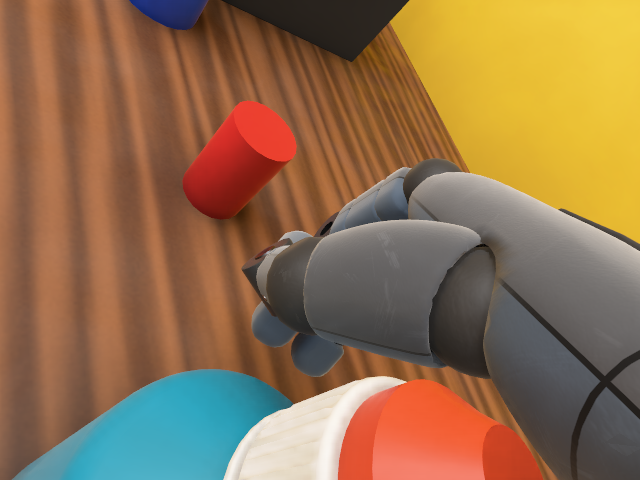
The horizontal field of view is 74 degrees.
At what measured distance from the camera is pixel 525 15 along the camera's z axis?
2.483 ft

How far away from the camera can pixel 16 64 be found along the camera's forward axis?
0.187 metres

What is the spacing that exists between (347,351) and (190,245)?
102 mm

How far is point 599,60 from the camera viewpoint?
67.6cm

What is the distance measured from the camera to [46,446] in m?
0.131

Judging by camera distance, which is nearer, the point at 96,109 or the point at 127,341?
the point at 127,341

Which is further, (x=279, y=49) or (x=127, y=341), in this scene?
(x=279, y=49)

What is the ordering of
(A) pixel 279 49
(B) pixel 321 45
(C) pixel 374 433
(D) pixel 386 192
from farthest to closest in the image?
(B) pixel 321 45
(A) pixel 279 49
(D) pixel 386 192
(C) pixel 374 433

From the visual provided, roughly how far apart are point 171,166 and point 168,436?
0.575ft

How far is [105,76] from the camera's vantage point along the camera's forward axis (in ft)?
0.710

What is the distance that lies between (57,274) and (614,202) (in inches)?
29.61

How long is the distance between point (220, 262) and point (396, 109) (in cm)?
31.7

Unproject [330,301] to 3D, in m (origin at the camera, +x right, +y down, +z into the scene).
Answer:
(0.002, 0.012, 0.084)

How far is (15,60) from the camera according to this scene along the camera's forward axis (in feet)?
0.616

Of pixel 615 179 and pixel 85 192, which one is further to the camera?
pixel 615 179

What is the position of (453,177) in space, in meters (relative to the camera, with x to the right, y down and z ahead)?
(0.031, -0.015, 0.100)

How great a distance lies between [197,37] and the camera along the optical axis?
284 millimetres

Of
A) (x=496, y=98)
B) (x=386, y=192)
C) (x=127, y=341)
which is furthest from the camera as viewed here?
(x=496, y=98)

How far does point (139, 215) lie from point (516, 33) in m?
0.810

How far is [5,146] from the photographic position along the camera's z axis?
16.7 centimetres

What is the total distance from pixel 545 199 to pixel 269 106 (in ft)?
1.981

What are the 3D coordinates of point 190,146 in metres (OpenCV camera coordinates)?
(-0.071, -0.051, 0.231)

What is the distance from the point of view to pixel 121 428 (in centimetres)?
6.5
